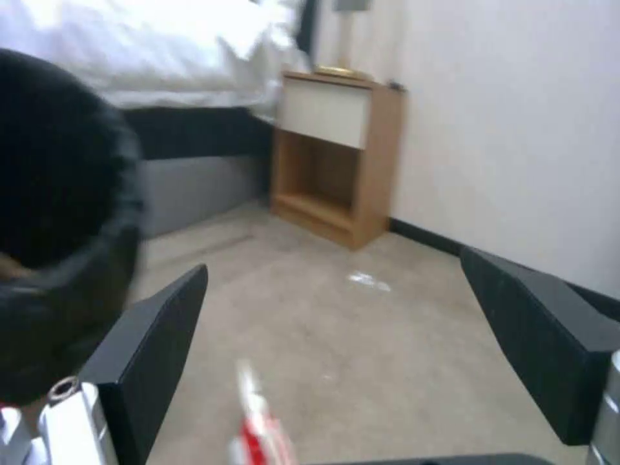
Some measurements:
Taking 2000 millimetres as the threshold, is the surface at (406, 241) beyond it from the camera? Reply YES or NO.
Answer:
NO.
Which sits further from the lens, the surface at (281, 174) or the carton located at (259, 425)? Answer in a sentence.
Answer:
The surface at (281, 174) is further.
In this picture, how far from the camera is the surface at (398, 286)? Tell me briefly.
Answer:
961 millimetres.
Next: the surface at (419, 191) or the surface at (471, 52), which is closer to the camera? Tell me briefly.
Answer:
The surface at (471, 52), I think.
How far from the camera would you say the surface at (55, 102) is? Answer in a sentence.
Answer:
That's 417 millimetres.
